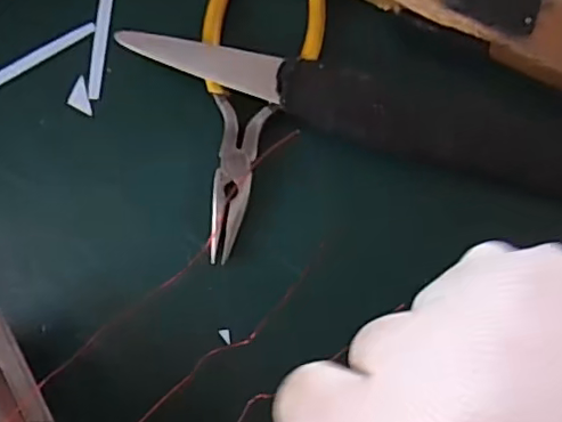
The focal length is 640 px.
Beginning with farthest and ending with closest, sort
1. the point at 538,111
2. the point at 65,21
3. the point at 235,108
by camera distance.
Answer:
the point at 65,21 → the point at 235,108 → the point at 538,111

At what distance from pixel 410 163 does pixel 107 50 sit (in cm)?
14.9

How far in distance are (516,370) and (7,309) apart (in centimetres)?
24.7

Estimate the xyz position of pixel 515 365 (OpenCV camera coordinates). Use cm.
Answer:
(4.6, 3.0, 12.0)

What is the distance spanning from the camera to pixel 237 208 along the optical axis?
0.28 m

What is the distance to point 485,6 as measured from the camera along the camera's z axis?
260 millimetres

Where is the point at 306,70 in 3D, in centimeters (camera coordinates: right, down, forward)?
(1.1, -5.6, 27.5)

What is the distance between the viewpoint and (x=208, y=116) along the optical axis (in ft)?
0.95

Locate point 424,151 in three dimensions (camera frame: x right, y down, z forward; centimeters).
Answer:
(5.8, -2.3, 26.1)

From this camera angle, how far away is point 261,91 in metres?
0.28

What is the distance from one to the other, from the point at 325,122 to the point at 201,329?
0.338 ft

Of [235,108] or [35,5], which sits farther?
[35,5]

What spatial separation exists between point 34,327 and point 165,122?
0.362ft

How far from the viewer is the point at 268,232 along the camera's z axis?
0.913 ft

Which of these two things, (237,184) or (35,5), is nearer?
(237,184)

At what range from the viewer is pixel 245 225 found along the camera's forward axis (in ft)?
0.92

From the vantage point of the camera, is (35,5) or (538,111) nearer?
(538,111)

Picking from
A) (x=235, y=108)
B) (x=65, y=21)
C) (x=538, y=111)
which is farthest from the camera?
(x=65, y=21)

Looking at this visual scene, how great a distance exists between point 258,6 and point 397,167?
0.317 ft

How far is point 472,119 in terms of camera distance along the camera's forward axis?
0.26m

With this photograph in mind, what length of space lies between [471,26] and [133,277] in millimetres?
176

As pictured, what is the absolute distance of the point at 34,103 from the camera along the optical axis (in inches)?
12.30

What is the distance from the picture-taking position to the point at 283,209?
0.28 meters
